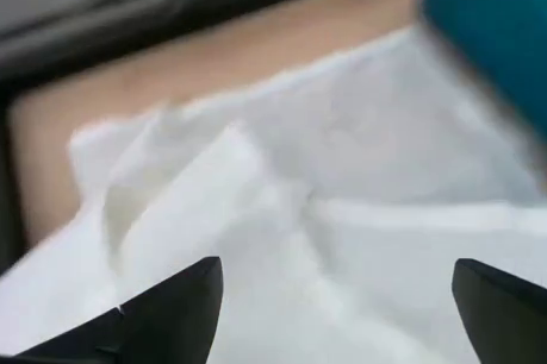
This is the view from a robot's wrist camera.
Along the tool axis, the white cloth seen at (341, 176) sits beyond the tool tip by 13 cm.
